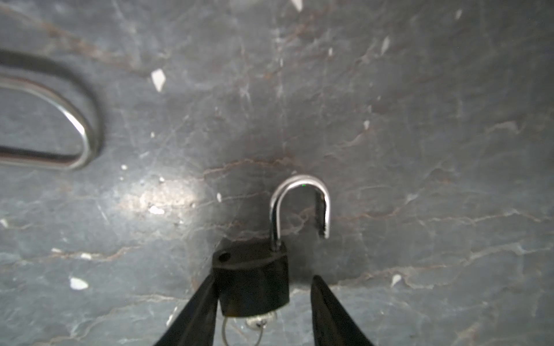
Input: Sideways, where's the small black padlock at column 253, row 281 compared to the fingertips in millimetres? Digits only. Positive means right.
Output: -4
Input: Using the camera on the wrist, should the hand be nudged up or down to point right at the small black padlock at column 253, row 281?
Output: up
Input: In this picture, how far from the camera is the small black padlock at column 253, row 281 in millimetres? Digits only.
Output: 78
